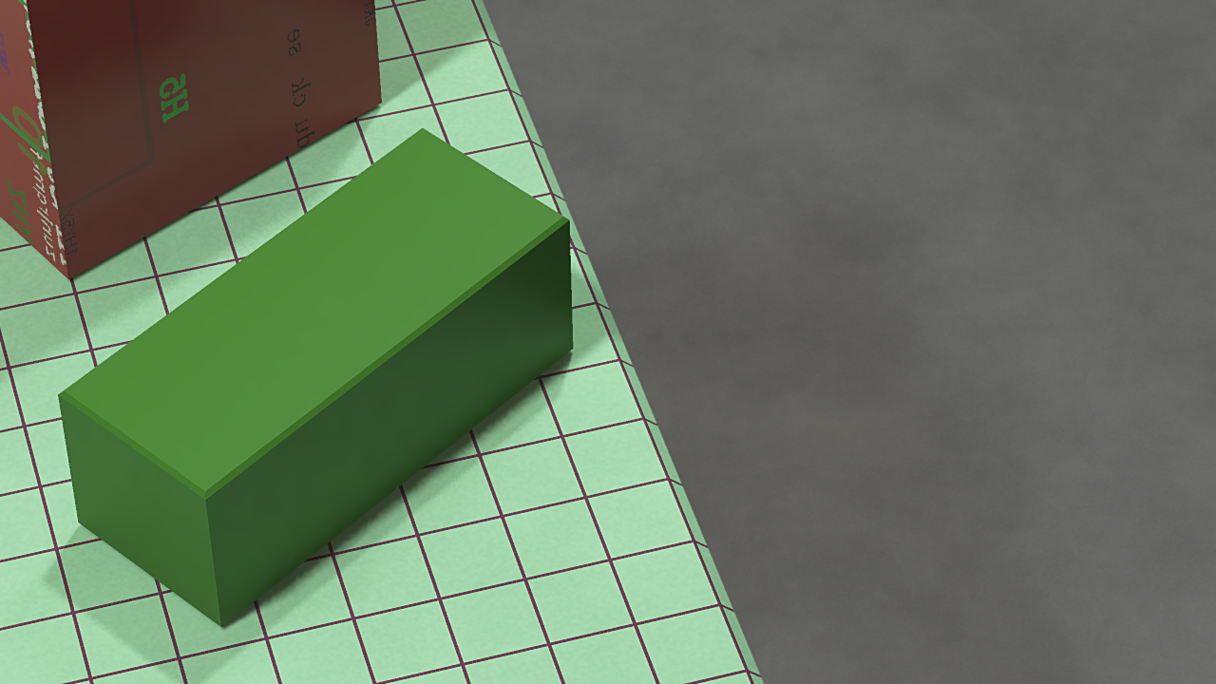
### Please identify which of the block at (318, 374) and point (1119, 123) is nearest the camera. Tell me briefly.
the block at (318, 374)

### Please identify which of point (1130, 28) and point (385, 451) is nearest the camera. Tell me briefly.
point (385, 451)

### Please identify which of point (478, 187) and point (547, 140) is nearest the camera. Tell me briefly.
point (478, 187)

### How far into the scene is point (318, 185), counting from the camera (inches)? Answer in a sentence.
That's 24.6 inches.

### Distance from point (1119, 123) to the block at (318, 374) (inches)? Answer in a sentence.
The distance is about 43.2 inches.

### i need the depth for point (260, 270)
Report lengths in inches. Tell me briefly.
Close to 22.5 inches.

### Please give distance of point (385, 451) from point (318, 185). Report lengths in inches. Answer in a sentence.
That's roughly 2.6 inches.

